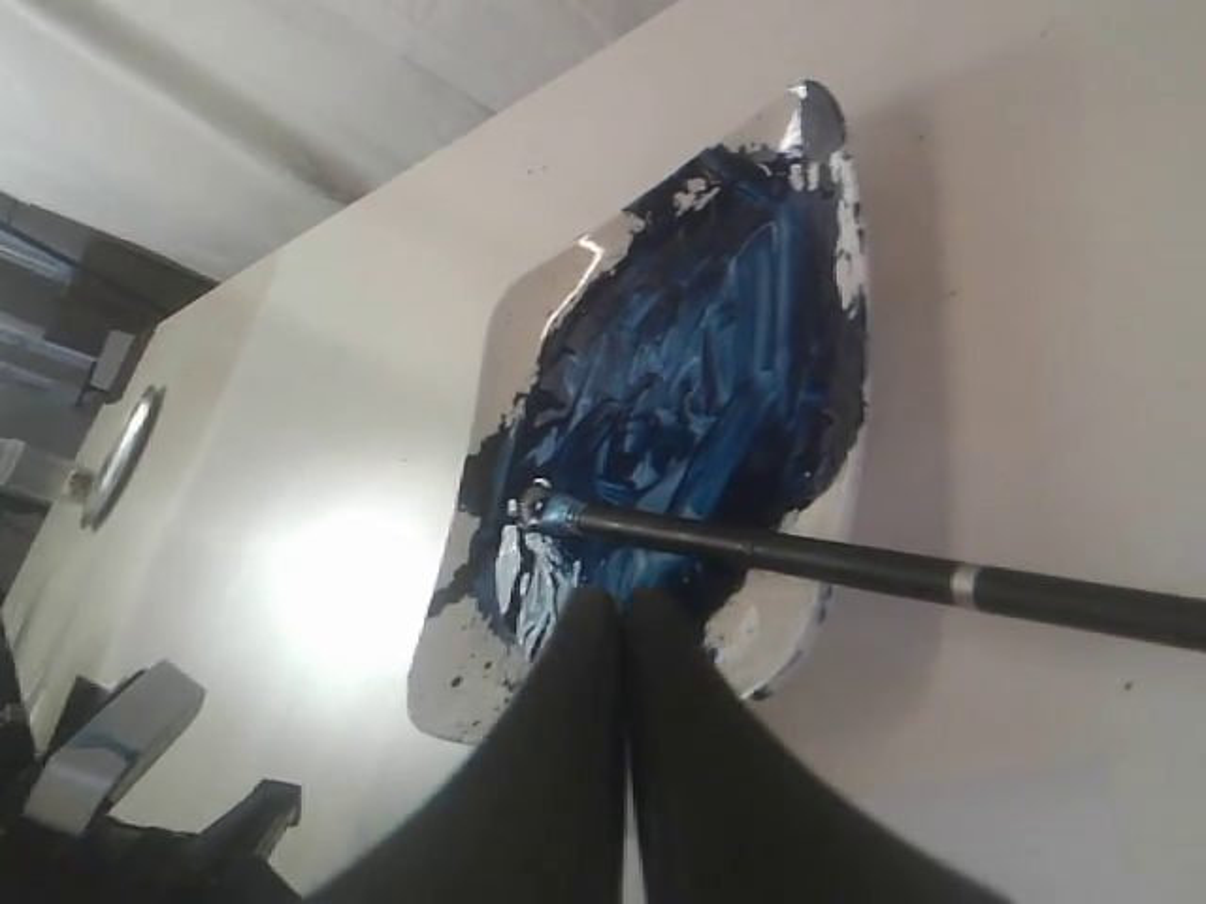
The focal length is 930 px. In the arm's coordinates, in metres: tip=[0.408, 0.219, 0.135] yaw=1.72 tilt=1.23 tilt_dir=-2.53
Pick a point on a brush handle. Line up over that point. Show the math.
Brush handle: pixel (1171, 620)
Where the gripper would land: (1115, 843)
Offset right in the picture ≈ 0.039 m
Offset up in the picture ≈ 0.020 m
Picture right, in the arm's axes = (cos(yaw), sin(yaw)) = (cos(1.72), sin(1.72)) = (-0.149, 0.989)
Picture up, in the arm's axes = (-sin(yaw), cos(yaw)) = (-0.989, -0.149)
Move = offset right × picture right + offset up × picture up = 0.039 × (-0.149, 0.989) + 0.020 × (-0.989, -0.149) = (-0.026, 0.036) m
New position = tip + move = (0.408, 0.219) + (-0.026, 0.036) = (0.382, 0.255) m
Length of the move = √((-0.026)² + 0.036²) = 0.044 m
Already lined up (within 0.02 m)? 0.044 ≥ 0.02, so no
